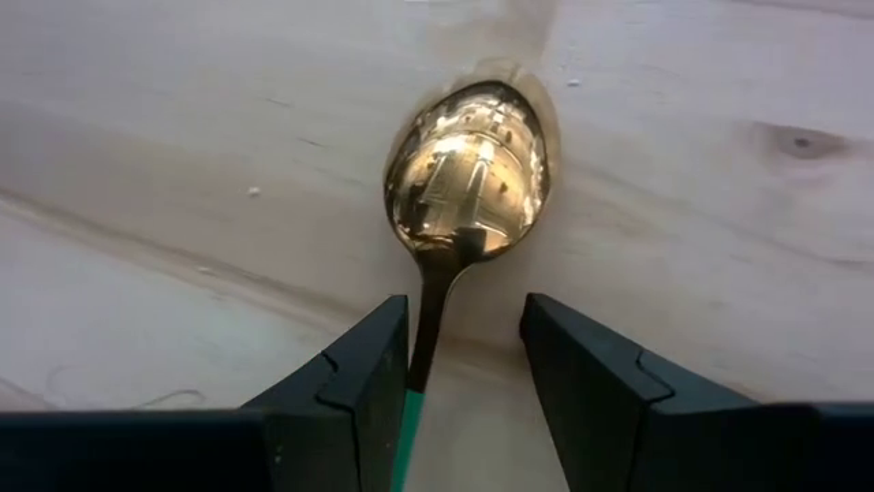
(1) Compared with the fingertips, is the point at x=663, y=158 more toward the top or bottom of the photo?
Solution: top
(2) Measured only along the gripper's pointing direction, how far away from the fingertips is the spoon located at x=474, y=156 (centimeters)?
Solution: 1.1 cm
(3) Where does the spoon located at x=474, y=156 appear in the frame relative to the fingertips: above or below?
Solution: above
